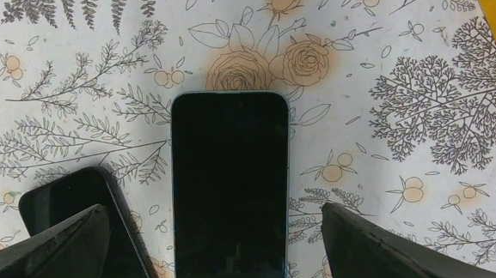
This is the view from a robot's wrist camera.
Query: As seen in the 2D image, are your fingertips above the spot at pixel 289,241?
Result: Yes.
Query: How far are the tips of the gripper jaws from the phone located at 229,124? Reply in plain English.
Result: The distance from the fingertips to the phone located at 229,124 is 0.083 m.
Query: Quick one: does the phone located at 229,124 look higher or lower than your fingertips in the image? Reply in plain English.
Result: In the image, the phone located at 229,124 appears higher than the fingertips.
